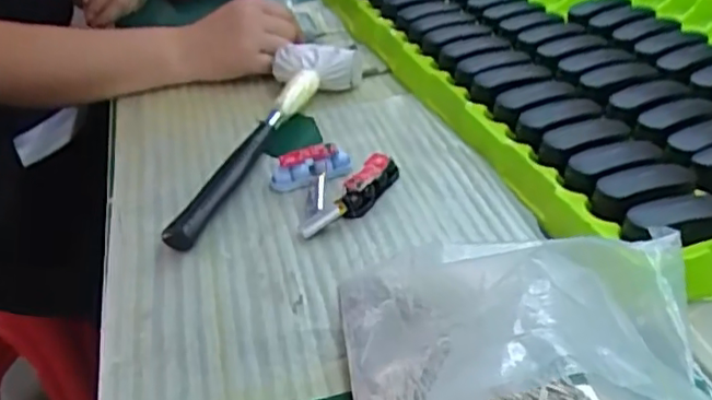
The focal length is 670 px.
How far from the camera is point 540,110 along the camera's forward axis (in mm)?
475

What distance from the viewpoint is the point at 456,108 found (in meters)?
0.53

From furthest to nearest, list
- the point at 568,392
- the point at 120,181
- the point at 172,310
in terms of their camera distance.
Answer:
the point at 120,181
the point at 172,310
the point at 568,392

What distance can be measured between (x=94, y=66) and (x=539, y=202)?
1.419ft

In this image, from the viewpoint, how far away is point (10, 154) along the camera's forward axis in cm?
72.8

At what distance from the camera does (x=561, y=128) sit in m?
0.45

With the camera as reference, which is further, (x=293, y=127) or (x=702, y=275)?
(x=293, y=127)

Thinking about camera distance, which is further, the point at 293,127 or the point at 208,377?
the point at 293,127

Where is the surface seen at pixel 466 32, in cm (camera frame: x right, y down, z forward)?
(9.8, -15.0, 59.5)

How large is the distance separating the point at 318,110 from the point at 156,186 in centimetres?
15.8

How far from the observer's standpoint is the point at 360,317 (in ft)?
1.22

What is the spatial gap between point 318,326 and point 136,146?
0.884ft

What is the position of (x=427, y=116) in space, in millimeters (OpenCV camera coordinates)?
(58, -69, 546)

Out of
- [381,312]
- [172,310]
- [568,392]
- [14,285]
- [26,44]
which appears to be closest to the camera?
[568,392]

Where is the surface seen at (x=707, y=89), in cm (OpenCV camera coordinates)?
(25.9, -8.2, 49.6)

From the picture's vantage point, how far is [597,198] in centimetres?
40.1

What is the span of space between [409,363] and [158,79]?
425mm

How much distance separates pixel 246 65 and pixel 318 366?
345 millimetres

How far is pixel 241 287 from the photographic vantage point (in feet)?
1.36

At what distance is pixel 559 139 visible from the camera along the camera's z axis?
0.44 metres

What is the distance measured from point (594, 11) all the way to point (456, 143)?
214mm

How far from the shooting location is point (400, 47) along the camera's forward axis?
0.60 metres

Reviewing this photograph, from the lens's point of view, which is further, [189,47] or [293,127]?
[189,47]
